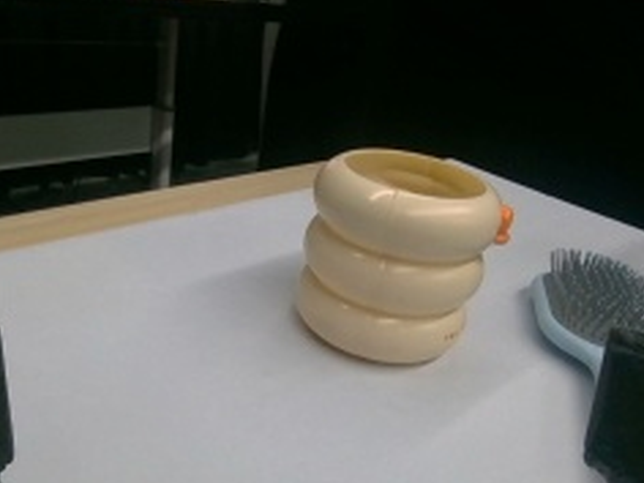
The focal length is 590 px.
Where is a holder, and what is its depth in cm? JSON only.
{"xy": [399, 257], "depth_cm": 30.1}
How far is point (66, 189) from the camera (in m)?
2.13
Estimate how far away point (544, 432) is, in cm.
30.8
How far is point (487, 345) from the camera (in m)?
0.38
